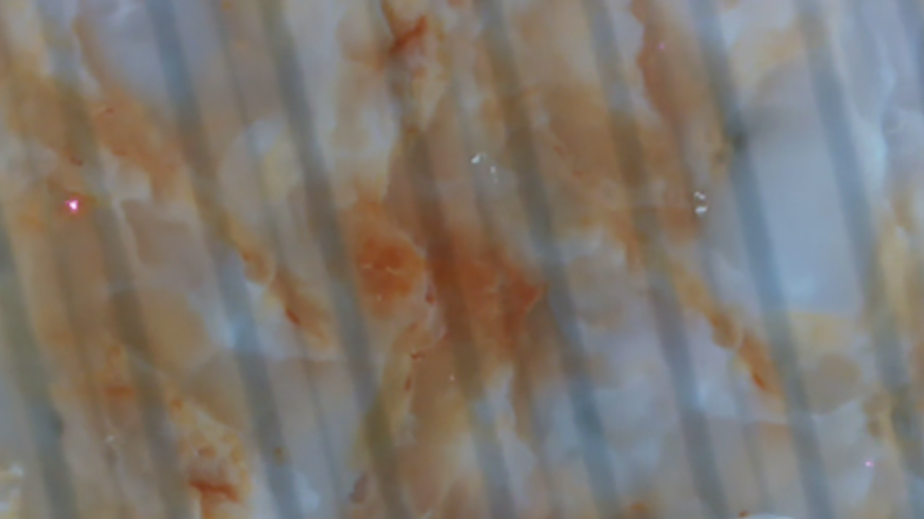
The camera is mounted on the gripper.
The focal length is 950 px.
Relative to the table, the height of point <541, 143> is 0.000 m.
